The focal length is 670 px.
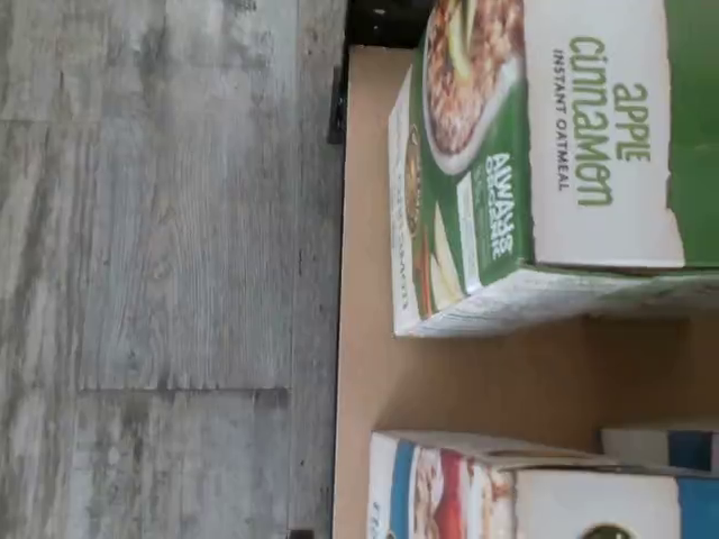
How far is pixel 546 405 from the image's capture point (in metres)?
0.37

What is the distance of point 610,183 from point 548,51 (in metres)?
0.04

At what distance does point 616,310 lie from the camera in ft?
1.13

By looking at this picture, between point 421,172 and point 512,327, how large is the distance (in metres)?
0.09

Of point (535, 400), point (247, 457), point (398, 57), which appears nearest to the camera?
point (535, 400)

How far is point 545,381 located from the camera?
1.229ft

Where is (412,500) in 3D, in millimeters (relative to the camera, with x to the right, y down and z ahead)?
(16, 80, 248)

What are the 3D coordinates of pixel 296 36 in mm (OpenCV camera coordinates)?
(-52, -175, 486)

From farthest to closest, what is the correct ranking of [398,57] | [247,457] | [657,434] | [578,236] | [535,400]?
[247,457] > [398,57] > [535,400] > [657,434] > [578,236]

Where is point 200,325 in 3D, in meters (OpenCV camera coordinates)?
(-0.110, 0.028, 0.441)

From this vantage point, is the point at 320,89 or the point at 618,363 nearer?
the point at 618,363

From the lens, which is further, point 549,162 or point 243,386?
point 243,386

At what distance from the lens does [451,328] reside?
31.1cm

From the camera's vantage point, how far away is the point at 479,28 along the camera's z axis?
8.21 inches

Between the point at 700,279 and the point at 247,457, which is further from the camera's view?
the point at 247,457

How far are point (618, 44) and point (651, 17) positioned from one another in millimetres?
14

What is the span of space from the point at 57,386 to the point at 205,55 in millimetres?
243

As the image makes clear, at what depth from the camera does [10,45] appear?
46.8 centimetres

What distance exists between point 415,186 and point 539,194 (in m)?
0.12

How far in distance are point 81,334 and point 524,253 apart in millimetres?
344

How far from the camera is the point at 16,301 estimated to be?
435 mm

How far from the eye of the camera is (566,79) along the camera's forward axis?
0.18 metres

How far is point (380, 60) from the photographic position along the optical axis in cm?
40.1
